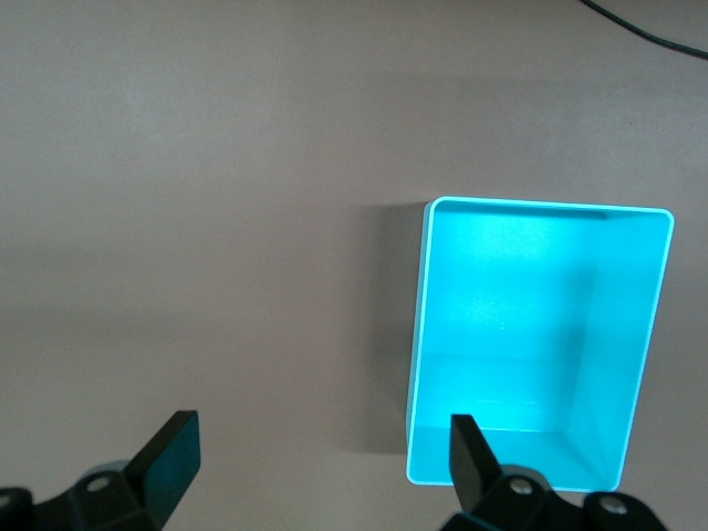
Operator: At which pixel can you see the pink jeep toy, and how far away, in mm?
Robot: I don't see the pink jeep toy anywhere in the frame.
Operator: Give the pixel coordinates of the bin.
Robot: (533,337)
